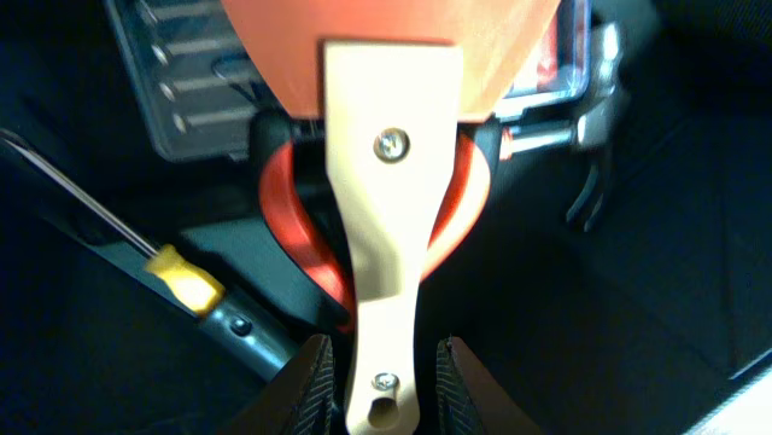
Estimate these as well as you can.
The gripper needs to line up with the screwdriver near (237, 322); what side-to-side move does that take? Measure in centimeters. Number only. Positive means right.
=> -4.9
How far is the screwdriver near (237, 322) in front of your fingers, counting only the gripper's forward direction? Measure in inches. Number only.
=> 1.2
